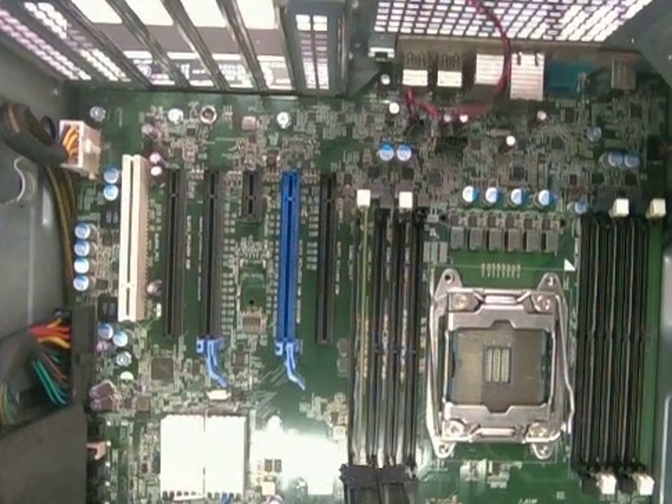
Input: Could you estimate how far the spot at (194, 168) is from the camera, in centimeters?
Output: I'd estimate 30.6 centimeters.
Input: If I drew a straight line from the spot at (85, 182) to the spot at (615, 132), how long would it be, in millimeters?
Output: Roughly 299 millimeters in a straight line.
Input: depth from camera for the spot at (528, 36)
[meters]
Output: About 0.268 meters from the camera.
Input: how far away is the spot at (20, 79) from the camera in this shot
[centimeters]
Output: Approximately 26.3 centimeters.
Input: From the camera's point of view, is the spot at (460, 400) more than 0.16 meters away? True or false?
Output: true
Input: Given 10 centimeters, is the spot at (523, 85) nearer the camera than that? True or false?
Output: false
